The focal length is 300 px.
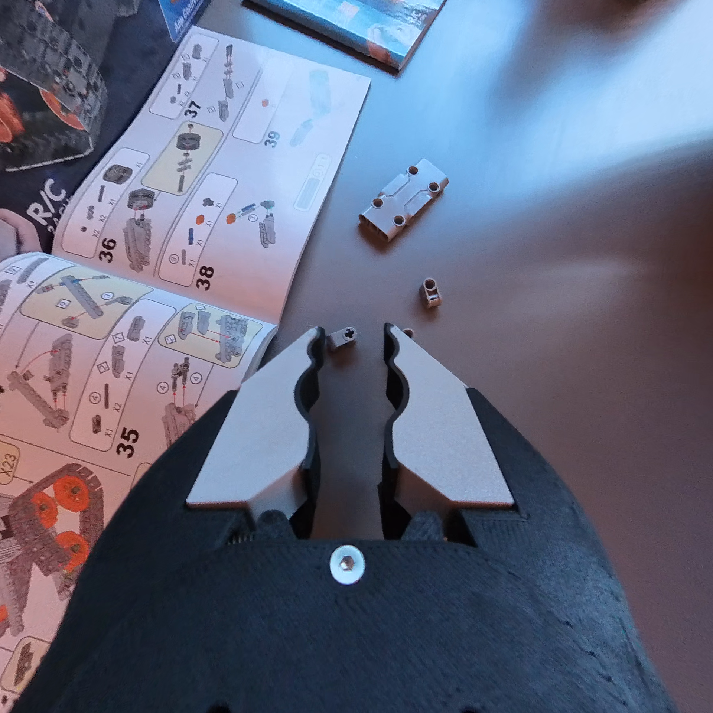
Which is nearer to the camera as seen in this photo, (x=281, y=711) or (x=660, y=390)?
(x=281, y=711)

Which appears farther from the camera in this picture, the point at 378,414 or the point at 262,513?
the point at 378,414

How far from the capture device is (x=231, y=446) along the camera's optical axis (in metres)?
0.076

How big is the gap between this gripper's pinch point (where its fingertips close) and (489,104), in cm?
19.0

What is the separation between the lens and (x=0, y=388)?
0.128 metres

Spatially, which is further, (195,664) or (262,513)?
(262,513)

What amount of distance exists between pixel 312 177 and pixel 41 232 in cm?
14.2

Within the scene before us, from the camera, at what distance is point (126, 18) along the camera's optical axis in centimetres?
15.5

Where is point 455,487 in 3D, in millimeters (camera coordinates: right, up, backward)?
(22, -29, -66)

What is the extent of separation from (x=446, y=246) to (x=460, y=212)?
2.6 centimetres

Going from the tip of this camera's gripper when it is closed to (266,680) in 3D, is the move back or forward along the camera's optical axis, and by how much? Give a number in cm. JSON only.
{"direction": "back", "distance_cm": 11.4}

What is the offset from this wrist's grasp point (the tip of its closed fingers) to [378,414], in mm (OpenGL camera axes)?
(12, -44, 0)

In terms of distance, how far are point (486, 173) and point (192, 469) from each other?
0.224m

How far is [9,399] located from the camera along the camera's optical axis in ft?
0.421

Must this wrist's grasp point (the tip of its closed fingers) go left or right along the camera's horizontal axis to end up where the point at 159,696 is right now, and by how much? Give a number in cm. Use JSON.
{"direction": "left", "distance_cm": 2.4}

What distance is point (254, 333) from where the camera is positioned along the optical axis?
14.4 cm

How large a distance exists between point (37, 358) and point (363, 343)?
14.5cm

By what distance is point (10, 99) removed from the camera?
0.403 ft

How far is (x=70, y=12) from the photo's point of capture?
132 mm

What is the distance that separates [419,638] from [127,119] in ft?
0.868

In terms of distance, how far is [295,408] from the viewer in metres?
0.087

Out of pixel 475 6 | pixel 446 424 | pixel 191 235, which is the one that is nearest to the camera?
pixel 446 424

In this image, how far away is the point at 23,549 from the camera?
0.415 ft

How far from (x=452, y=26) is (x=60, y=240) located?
29.5 centimetres

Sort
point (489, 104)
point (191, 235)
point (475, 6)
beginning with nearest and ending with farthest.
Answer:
point (191, 235)
point (489, 104)
point (475, 6)

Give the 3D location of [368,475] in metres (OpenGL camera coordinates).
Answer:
(0.006, -0.058, -0.146)

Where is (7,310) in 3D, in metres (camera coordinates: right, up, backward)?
(-0.152, 0.020, -0.130)
